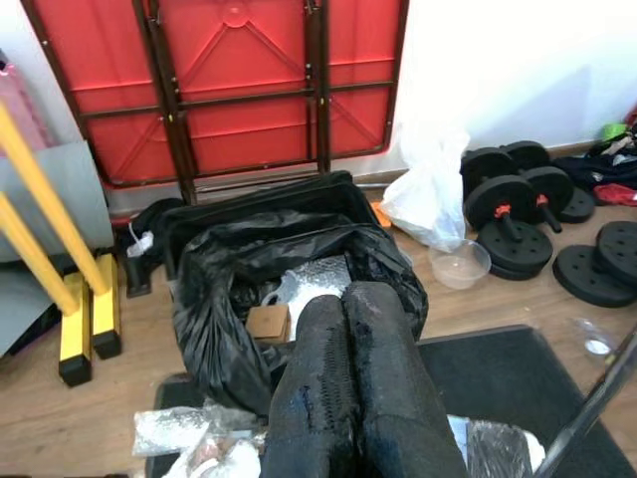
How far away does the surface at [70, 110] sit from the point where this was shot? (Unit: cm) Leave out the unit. 101.0
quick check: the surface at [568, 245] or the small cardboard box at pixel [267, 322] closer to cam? small cardboard box at pixel [267, 322]
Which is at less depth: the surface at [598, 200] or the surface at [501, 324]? surface at [501, 324]
